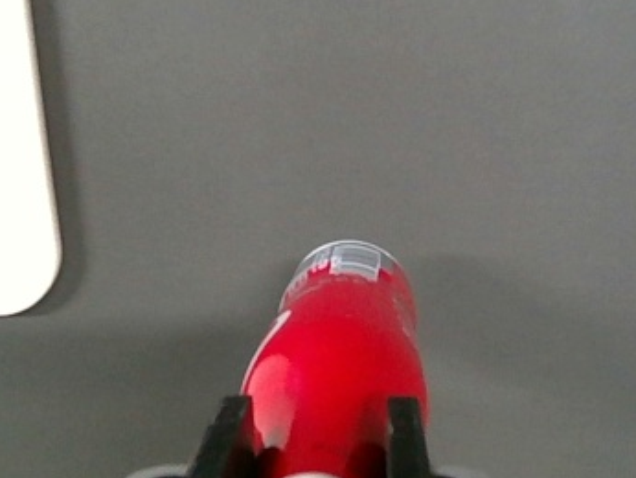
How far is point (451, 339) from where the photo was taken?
14.44 inches

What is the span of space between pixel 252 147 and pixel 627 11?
0.194 m

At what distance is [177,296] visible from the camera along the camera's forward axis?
1.240 ft

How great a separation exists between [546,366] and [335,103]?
17.3 cm

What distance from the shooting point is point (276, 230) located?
0.365m

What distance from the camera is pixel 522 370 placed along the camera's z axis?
1.202 ft

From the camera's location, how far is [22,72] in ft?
1.181

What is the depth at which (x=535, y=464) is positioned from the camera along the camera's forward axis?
37.6 cm

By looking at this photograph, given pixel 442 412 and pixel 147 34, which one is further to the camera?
pixel 442 412

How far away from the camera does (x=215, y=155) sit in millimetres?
360

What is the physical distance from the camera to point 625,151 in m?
0.338

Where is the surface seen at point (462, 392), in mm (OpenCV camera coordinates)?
(75, 80, 372)

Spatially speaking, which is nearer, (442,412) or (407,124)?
(407,124)

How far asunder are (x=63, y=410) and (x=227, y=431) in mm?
291

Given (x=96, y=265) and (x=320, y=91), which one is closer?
(x=320, y=91)

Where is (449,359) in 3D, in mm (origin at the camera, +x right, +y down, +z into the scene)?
(68, 62, 369)

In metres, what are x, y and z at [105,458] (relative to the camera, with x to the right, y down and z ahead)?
(-0.116, 0.120, 0.402)

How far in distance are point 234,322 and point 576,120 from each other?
0.202m

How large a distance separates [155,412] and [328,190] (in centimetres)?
15.4

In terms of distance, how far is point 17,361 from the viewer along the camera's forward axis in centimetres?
39.5

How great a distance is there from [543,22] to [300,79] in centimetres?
12.1
